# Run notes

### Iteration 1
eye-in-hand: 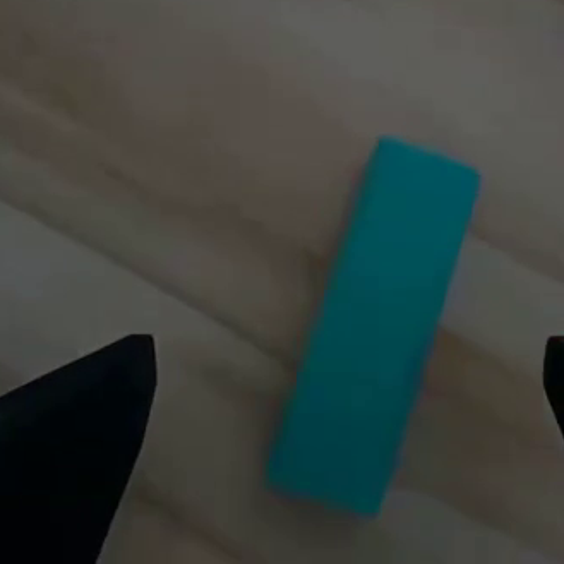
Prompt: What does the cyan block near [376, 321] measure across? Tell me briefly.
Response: Probably around 0.9 inches.


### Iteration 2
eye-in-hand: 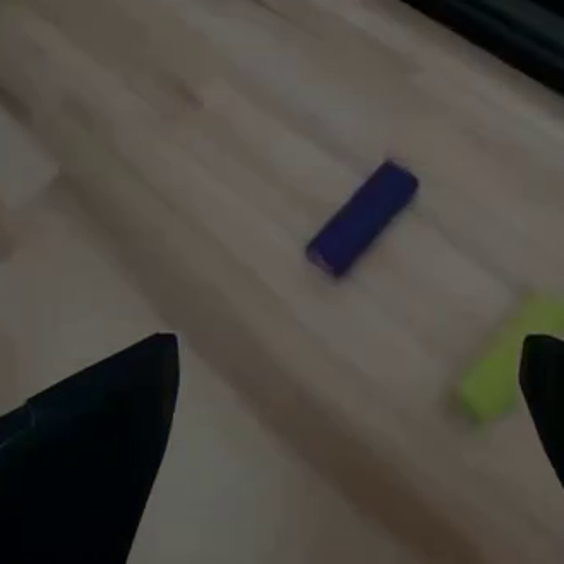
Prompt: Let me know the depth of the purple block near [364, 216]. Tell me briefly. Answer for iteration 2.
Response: Approximately 12.4 inches.

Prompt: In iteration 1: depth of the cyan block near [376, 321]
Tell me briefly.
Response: It's about 4.5 inches away.

